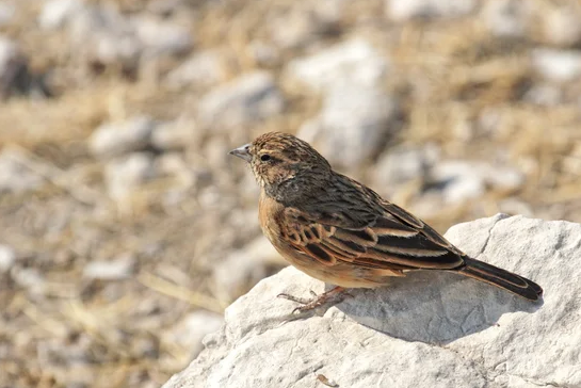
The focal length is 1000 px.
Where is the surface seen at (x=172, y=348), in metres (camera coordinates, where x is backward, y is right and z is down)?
(-7.63, -0.91, 1.18)

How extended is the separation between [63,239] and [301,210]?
4.14 metres

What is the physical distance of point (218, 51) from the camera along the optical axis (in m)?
11.5

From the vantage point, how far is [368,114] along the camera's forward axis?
9.75 metres

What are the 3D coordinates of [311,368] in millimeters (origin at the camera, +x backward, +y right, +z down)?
(-4954, 106, 866)

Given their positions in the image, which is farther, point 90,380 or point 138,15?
point 138,15

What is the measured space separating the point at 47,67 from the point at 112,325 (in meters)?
4.79

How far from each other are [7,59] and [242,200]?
12.8 ft

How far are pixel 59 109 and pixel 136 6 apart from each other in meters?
2.31

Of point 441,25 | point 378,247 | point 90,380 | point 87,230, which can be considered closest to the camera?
point 378,247

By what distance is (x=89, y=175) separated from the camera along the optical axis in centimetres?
993

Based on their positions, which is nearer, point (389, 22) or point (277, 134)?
point (277, 134)

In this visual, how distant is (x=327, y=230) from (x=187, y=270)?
3451 mm

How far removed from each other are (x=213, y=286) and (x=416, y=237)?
3499mm

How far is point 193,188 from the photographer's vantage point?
31.5 feet

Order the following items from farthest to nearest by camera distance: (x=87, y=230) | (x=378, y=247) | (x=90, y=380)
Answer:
(x=87, y=230) → (x=90, y=380) → (x=378, y=247)

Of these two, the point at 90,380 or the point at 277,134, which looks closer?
the point at 277,134

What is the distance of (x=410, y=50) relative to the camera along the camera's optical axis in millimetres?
11074

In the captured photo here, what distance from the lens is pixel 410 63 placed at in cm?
1083

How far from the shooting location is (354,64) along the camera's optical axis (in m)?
10.8

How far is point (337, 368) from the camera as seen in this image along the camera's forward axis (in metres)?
4.92

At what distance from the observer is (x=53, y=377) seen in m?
7.44

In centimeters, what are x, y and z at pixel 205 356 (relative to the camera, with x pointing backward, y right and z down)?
(-561, -48, 91)
